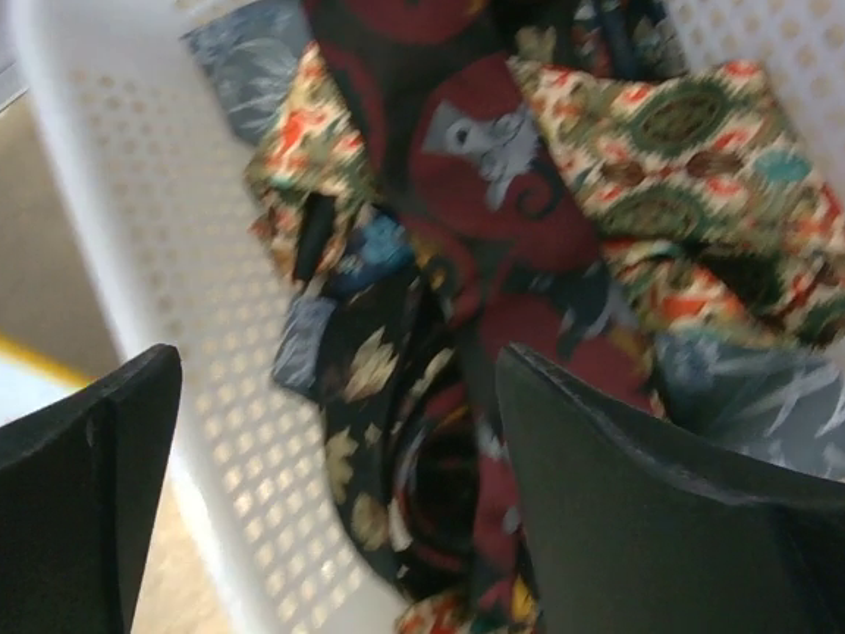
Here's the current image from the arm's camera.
To be in line with the white basket at pixel 137,194, the fingertips should slide three inches left.
Counting only the direction the gripper points, the white basket at pixel 137,194 is ahead of the jaw tips by four inches.
